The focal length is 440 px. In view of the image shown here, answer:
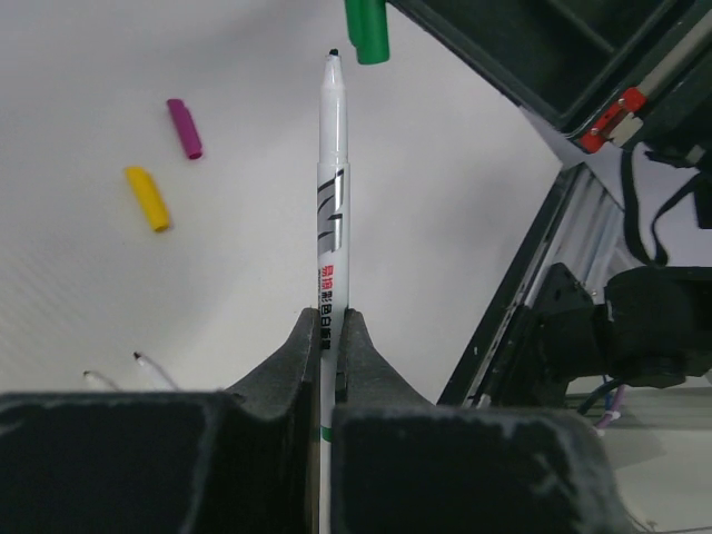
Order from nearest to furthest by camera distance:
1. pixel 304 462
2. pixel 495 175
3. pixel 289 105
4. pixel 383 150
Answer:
pixel 304 462, pixel 289 105, pixel 383 150, pixel 495 175

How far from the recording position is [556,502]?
0.098 ft

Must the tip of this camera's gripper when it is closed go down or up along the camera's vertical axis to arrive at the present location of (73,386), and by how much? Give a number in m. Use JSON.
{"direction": "down", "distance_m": 0.043}

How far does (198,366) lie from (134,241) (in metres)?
0.086

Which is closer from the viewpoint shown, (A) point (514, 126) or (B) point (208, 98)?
(B) point (208, 98)

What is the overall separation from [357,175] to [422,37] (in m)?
0.220

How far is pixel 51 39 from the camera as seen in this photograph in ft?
0.895

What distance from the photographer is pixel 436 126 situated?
0.451 m

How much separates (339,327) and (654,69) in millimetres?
118

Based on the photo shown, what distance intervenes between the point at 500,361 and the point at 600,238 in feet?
0.884

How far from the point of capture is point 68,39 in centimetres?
27.8

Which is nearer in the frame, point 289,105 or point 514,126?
point 289,105

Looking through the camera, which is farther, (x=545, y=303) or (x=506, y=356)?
(x=545, y=303)

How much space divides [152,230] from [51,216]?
0.054 metres

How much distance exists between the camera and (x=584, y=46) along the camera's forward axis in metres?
0.126

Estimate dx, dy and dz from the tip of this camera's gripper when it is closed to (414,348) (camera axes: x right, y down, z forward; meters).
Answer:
(0.047, 0.045, 0.206)

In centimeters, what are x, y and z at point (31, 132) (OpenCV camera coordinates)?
(-18.9, -8.0, 25.2)

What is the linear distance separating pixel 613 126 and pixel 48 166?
0.285 meters

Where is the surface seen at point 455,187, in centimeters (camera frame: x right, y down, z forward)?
(10.2, -8.3, 44.1)

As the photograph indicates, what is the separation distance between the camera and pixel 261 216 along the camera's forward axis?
31.6 cm

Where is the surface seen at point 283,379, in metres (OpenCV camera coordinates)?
(-0.014, 0.022, 0.087)

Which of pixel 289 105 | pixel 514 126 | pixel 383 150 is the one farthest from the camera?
pixel 514 126

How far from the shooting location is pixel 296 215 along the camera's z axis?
33.1 centimetres

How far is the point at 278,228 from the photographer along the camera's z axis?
1.052 feet

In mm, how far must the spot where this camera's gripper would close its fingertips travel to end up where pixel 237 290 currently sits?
162

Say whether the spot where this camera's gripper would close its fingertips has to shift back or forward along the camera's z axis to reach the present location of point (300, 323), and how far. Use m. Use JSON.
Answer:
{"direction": "back", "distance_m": 0.022}

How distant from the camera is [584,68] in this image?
12.8 cm
